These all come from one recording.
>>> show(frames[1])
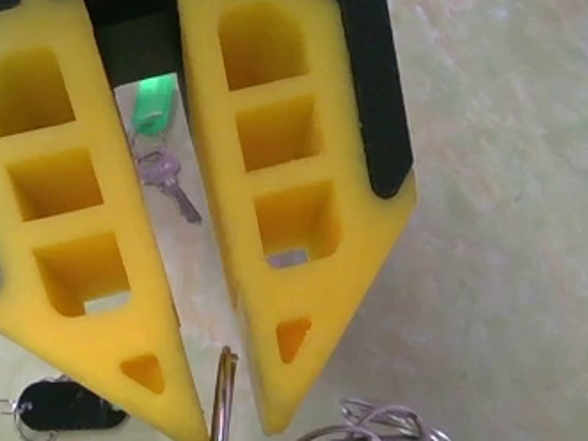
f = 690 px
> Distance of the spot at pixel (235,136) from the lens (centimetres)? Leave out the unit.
8.9
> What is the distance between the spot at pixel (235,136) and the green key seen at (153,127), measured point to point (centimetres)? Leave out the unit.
31.2
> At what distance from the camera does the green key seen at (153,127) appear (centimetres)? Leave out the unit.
38.9
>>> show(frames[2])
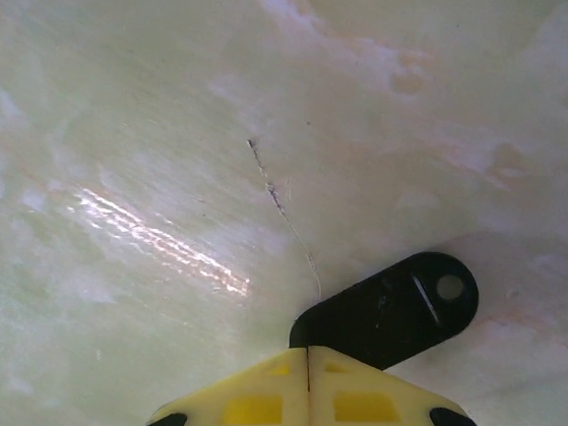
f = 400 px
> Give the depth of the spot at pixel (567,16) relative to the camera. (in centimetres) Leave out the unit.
7.8
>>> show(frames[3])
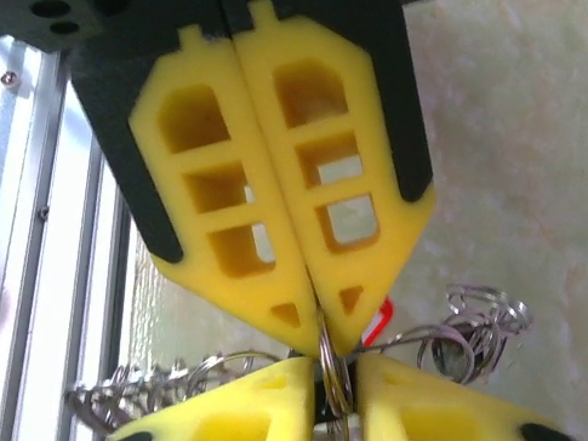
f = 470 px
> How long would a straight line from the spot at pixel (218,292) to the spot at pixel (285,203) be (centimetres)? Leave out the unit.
2.1
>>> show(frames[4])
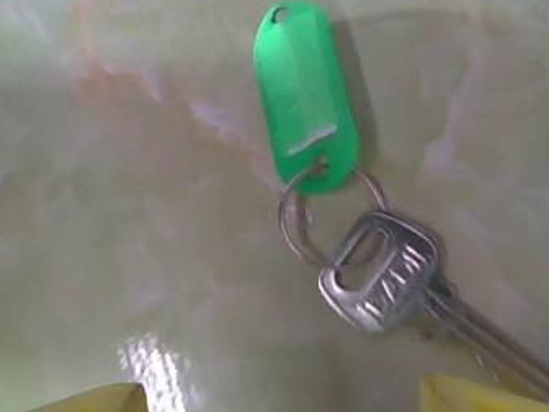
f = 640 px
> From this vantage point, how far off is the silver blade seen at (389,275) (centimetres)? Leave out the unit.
13.8
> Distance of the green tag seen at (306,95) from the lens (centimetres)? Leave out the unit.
14.3
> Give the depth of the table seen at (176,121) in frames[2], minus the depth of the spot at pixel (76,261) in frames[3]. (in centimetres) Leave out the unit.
-19.2
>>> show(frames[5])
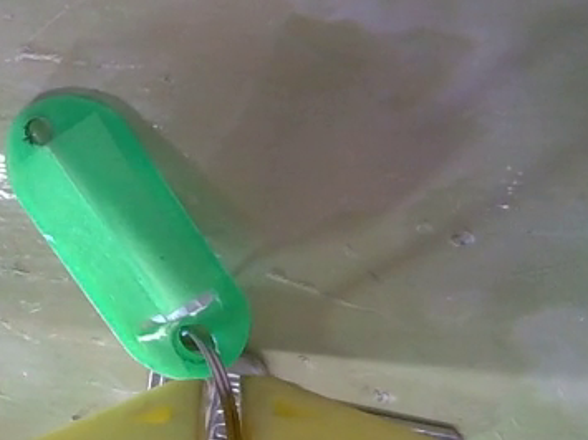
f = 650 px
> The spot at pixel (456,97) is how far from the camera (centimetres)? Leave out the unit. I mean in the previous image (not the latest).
14.4
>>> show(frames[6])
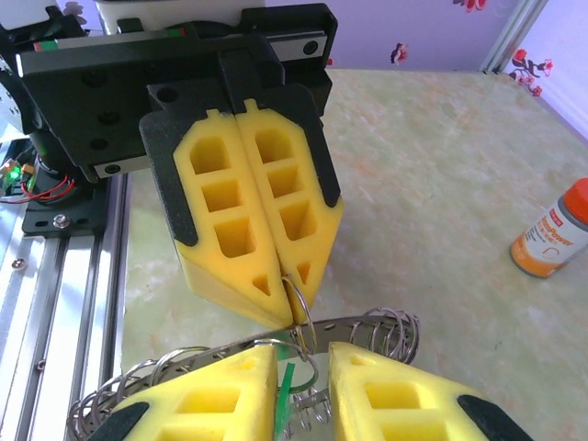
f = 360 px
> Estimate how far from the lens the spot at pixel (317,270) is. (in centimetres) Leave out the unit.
10.5
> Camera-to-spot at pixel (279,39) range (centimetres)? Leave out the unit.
12.5
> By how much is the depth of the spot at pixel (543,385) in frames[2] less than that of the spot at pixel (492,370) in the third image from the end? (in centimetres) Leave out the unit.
3.0
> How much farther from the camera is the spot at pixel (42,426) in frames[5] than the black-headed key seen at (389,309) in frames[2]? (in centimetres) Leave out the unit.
2.2
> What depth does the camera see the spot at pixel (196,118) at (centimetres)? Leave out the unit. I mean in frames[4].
15.8
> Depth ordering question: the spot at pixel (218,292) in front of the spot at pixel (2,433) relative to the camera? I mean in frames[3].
Yes
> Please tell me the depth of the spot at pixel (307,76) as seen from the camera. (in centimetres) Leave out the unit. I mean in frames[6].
14.7
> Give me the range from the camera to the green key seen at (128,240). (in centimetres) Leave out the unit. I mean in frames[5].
9.1
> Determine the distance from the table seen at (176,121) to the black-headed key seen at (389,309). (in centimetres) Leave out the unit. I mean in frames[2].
7.0
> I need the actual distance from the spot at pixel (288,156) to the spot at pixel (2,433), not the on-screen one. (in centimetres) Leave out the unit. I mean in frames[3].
26.8
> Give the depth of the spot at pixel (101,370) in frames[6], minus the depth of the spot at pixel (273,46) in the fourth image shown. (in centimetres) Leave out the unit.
12.5
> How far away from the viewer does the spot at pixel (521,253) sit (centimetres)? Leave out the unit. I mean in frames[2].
9.1
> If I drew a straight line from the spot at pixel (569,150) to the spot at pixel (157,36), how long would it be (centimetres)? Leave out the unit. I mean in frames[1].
41.8
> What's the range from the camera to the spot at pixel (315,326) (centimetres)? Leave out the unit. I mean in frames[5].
10.6
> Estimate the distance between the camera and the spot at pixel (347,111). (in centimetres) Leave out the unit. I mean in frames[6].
54.9
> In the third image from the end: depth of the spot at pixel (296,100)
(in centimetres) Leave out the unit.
14.4
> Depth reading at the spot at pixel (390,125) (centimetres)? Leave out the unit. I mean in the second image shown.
8.9
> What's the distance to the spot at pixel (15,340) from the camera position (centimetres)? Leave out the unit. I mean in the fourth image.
15.5
